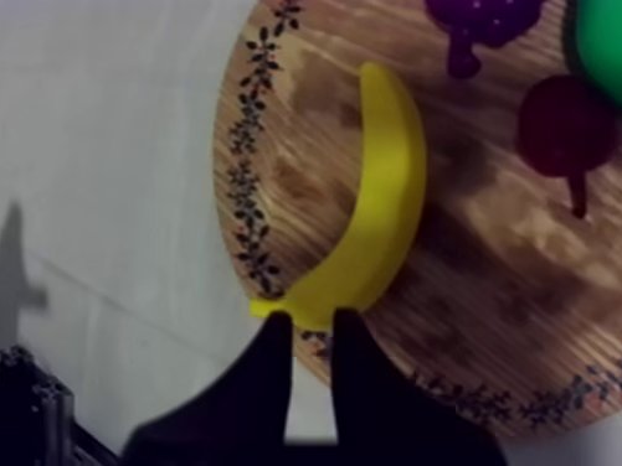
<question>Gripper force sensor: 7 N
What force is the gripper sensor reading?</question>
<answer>7 N</answer>
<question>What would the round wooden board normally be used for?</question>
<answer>It is normally used for serving or displaying food.</answer>
<question>What's the z-distance of the surface at (60, 444) from the camera?</question>
<answer>approx. 37.7 centimetres</answer>
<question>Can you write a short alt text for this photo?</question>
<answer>A gripper reaches toward a yellow banana on a round wooden board with other colourful fruit shapes.</answer>
<question>Work out how far the board at pixel (497, 298) is from the camera's viewpoint.</question>
<answer>approx. 23.1 centimetres</answer>
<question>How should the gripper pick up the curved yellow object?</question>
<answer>Grip gently around the middle.</answer>
<question>depth of the small red fruit at pixel (570, 123)</question>
<answer>approx. 17.3 centimetres</answer>
<question>Distance from camera: which is greater, the surface at (63, 265) or the banana at pixel (384, 211)?</question>
<answer>the surface at (63, 265)</answer>
